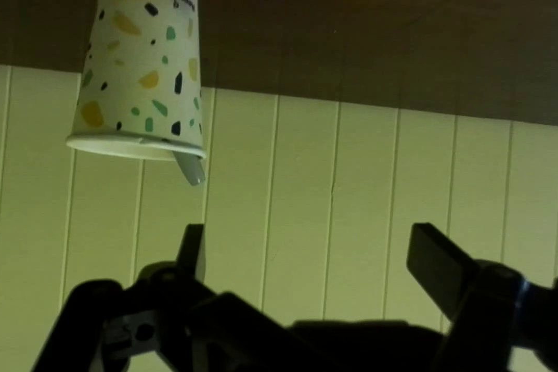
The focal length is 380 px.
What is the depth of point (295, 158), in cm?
49.1
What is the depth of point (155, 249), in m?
0.474
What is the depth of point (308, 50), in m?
0.345
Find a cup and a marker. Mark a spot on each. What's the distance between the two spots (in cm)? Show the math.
Cup: pixel (141, 78), depth ≈ 21.0 cm
Marker: pixel (189, 168), depth ≈ 25.6 cm
Offset in the image plane ≈ 5.1 cm
Depth offset = 25.6 - 21.0 = 4.6 cm
Total distance = √(offset in the image plane² + depth offset²) = √(5.1² + 4.6²) = 6.9 cm
